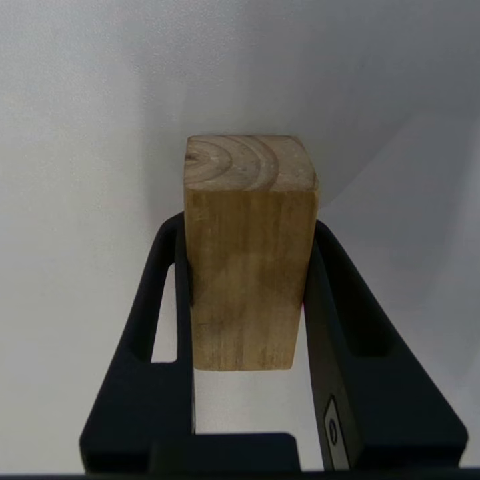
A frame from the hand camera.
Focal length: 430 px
| the wooden block_width | 29 millimetres |
| the wooden block measured length | 65 millimetres |
| the wooden block camera depth | 94 millimetres |
